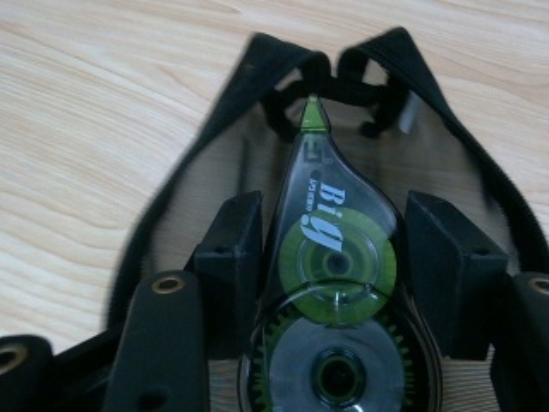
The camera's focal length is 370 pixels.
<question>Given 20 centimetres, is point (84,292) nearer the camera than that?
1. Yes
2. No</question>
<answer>1. Yes</answer>
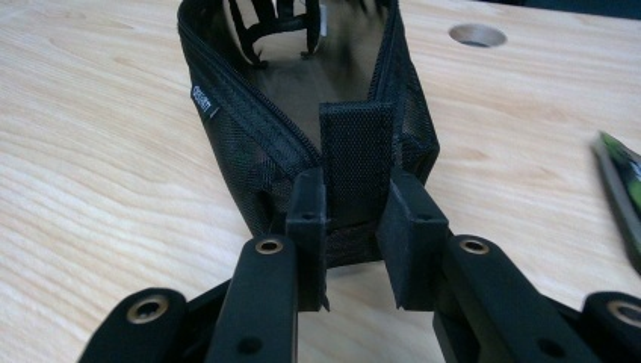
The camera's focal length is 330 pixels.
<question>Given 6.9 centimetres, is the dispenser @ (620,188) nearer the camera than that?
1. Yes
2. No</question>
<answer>2. No</answer>
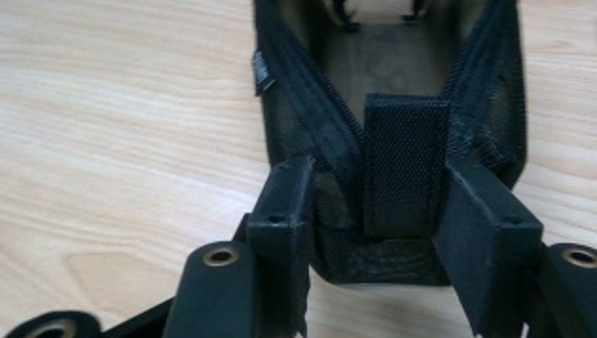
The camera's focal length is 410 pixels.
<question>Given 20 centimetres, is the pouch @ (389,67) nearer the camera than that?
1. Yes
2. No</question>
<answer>2. No</answer>
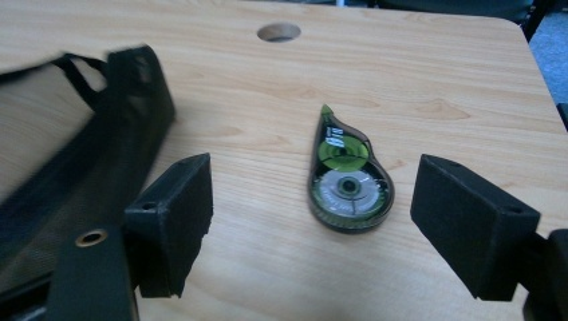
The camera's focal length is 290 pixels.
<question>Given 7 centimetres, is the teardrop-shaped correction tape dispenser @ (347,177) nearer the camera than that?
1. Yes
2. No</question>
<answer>2. No</answer>
